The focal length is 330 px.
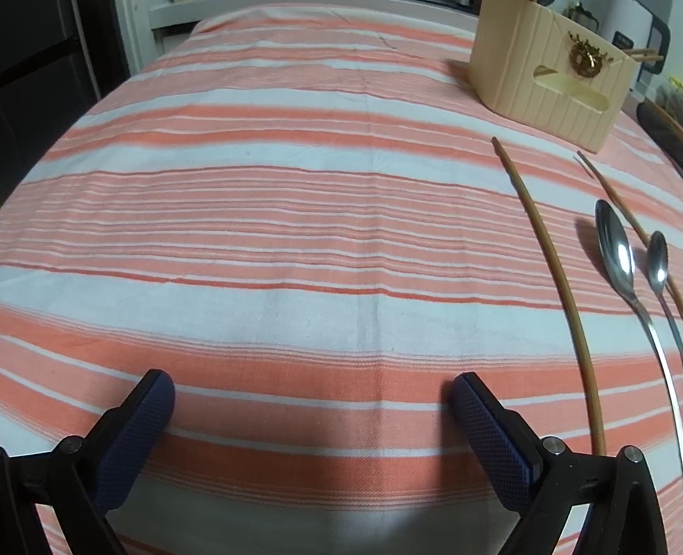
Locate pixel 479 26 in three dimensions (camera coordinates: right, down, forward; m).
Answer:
(0.158, -0.272, 0.260)

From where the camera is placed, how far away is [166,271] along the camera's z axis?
0.427ft

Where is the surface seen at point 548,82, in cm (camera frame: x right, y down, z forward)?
(19.6, -17.8, 22.0)

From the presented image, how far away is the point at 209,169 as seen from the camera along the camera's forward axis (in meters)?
0.17

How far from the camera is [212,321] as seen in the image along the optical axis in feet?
0.39

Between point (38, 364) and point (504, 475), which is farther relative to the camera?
point (38, 364)

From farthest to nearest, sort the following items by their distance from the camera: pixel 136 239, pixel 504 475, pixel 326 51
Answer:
pixel 326 51 → pixel 136 239 → pixel 504 475

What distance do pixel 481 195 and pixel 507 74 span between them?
0.529 ft

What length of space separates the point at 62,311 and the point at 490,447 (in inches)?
6.98

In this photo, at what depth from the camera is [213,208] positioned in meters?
0.15

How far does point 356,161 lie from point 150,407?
0.532 feet

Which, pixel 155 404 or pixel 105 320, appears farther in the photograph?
pixel 105 320

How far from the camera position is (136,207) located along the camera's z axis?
0.15m

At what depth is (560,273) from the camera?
0.15m

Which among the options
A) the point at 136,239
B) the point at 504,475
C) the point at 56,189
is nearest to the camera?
the point at 504,475

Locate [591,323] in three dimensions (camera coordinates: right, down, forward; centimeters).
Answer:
(13.1, 2.3, 13.5)

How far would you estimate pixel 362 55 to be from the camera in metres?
0.32

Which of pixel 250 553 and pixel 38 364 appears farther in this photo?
pixel 38 364

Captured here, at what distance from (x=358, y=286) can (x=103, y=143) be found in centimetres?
22.4

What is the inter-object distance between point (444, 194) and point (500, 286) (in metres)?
0.06

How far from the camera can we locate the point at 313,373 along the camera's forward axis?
11.2cm

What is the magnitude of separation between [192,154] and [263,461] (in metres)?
0.18

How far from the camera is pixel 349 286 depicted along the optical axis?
134 mm
